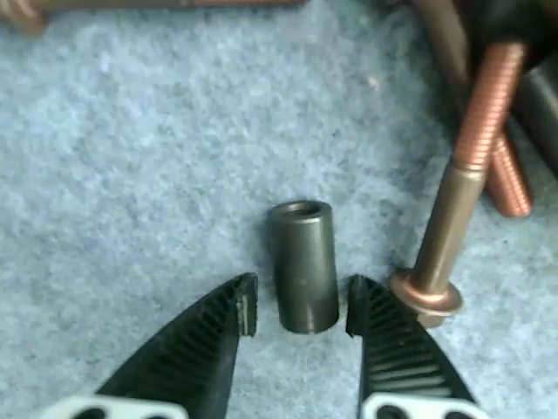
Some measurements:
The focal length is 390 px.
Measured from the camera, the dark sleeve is 4.1 in away.
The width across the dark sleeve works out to 0.7 in.
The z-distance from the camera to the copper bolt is 4.0 in.
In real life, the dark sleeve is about 1.5 in long.
